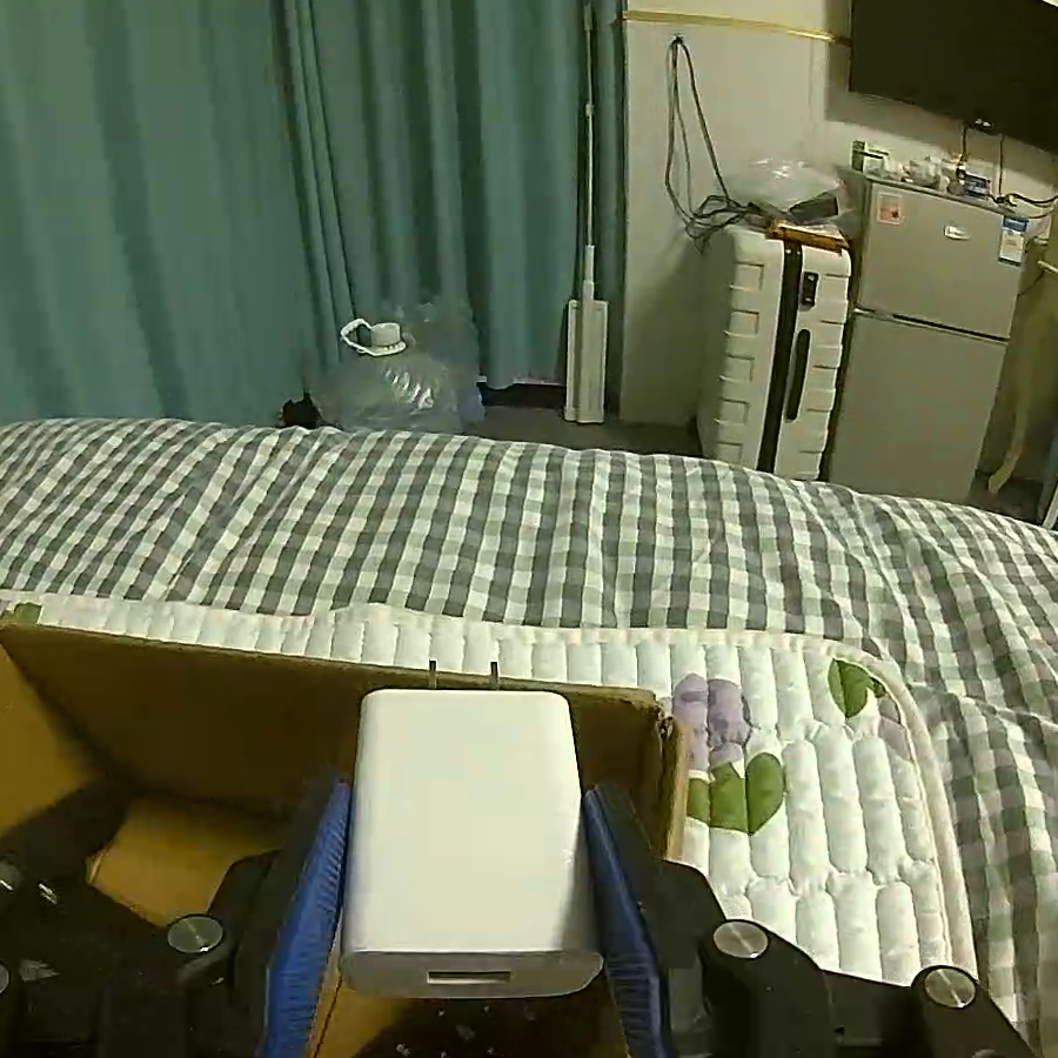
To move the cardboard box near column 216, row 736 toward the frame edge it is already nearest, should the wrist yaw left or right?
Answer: Right.
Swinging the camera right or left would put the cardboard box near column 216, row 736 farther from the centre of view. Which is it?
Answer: Right.
